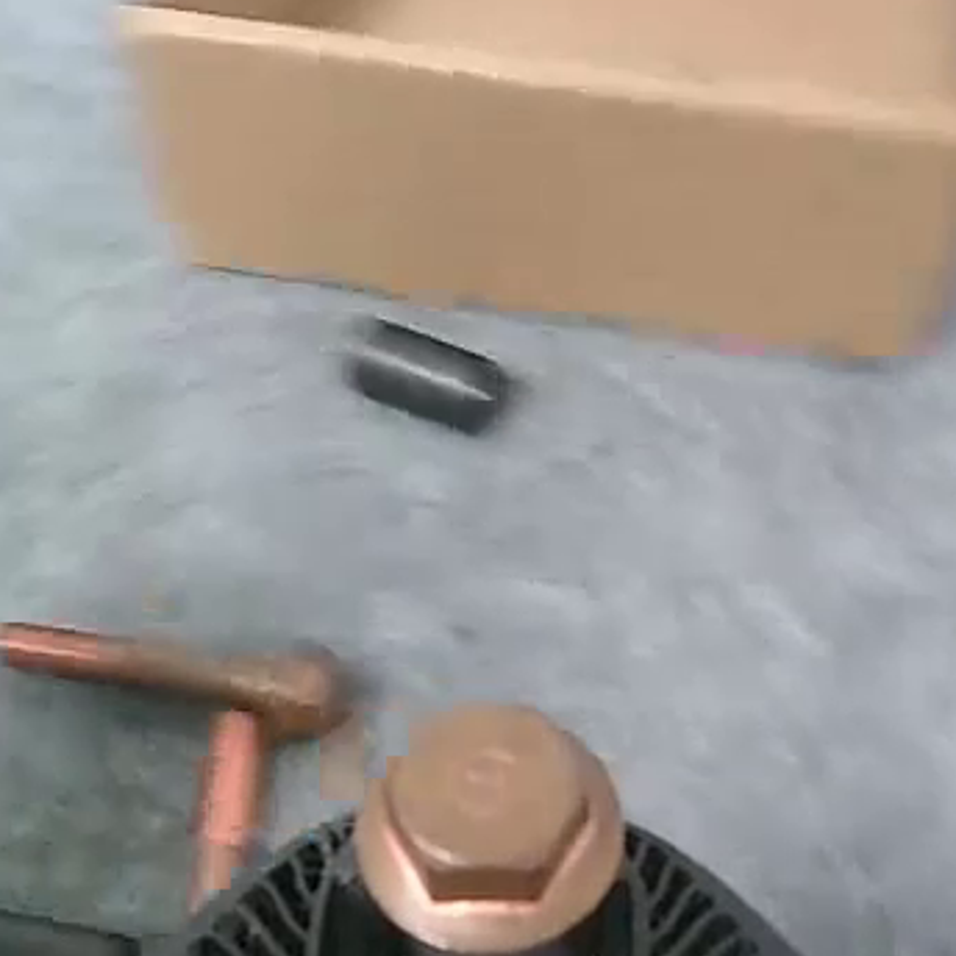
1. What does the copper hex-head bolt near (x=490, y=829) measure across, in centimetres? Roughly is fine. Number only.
2
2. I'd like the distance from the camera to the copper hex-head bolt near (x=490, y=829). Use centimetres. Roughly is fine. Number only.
10
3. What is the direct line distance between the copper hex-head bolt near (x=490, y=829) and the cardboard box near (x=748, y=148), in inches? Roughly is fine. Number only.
8
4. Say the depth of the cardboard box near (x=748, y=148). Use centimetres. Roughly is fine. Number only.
26
